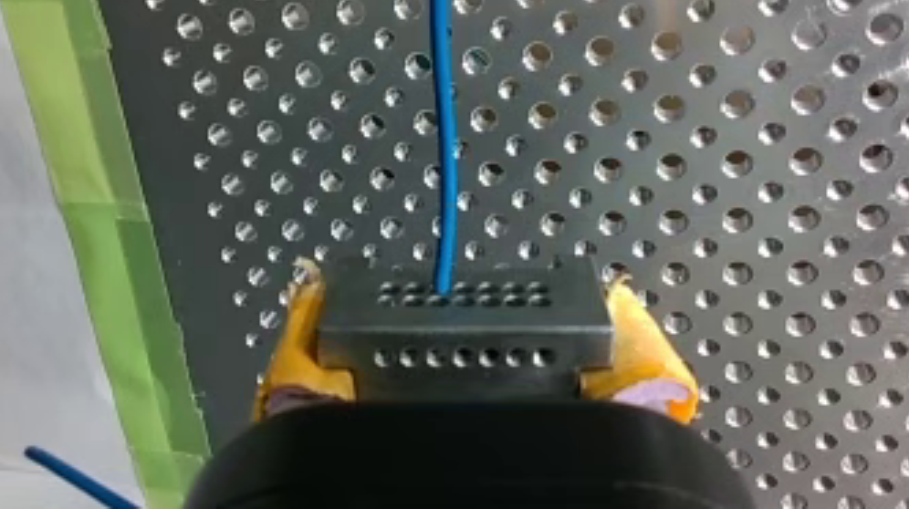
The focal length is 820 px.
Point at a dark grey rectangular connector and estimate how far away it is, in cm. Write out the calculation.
Location: (496, 340)
Opposite edges: (318, 332), (611, 328)
Span in pixels = sqrt((611 - 318)^2 + (332 - 328)^2) = 293 px
Physical span: about 4.0 cm
Depth = focal length * physical span / span in pixels = 820 * 4.0 / 293 = 11.2 cm
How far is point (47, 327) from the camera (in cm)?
37.3
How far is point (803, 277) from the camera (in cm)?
28.0
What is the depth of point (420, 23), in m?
0.269
